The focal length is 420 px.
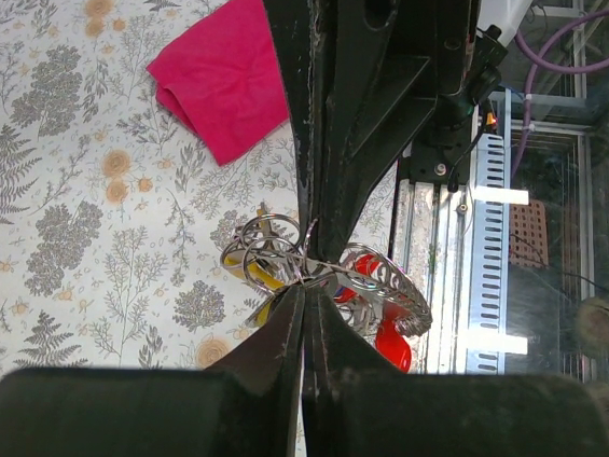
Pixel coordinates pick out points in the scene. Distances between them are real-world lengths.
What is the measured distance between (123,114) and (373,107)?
534 mm

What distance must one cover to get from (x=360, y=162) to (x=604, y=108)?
20.83 inches

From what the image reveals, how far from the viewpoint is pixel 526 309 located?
1.473ft

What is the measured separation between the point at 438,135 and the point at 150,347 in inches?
16.69

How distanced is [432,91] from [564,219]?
0.406 meters

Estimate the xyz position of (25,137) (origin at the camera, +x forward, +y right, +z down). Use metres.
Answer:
(0.591, -0.389, -0.127)

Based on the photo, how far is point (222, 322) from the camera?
479 millimetres

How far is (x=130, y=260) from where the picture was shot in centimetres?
51.5

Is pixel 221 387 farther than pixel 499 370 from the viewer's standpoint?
No

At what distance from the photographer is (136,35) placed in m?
0.629

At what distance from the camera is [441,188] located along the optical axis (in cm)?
50.5

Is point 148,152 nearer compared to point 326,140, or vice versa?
point 326,140

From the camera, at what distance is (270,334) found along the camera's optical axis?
95 mm

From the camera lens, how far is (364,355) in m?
0.083

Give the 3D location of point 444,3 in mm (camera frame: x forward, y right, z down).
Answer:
(131, 44, -70)

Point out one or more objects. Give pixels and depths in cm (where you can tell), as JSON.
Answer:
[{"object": "magenta cloth", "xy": [230, 80], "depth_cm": 55.6}, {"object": "keyring", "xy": [259, 248]}]

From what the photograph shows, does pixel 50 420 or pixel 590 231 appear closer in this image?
pixel 50 420

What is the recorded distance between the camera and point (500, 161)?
1.666 ft
